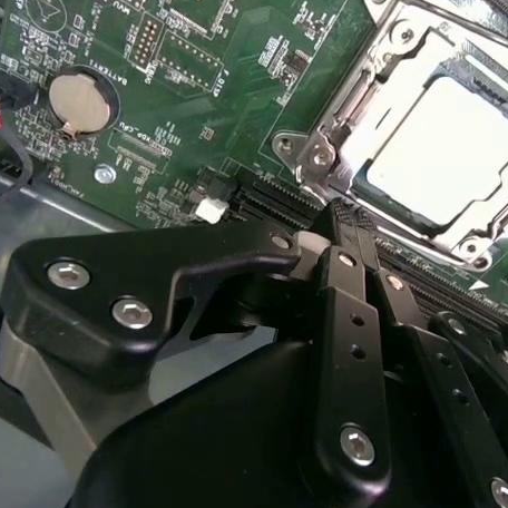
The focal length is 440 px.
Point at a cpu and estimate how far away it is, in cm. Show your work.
Location: (442, 149)
Edge pixels: (409, 209), (487, 101)
Apparent size = sqrt((487 - 409)^2 + (209 - 101)^2) = 133 px
Real size: about 4.4 cm
Depth = focal length * real size / apparent size = 440 * 4.4 / 133 = 14.6 cm
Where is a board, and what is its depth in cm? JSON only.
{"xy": [182, 55], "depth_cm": 14.2}
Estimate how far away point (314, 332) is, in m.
0.090
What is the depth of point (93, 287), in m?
0.070
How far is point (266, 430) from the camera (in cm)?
6.6
